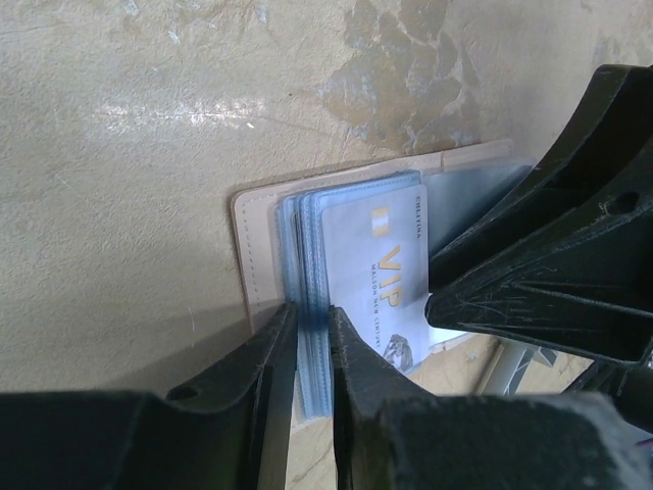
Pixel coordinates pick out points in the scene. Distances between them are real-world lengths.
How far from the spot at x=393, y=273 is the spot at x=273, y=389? 9.3 cm
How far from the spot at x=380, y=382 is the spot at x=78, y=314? 8.9 cm
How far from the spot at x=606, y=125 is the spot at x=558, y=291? 6.9 cm
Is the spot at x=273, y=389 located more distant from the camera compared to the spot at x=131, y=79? no
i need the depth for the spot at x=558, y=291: 14.8 cm
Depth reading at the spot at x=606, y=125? 15.4 cm
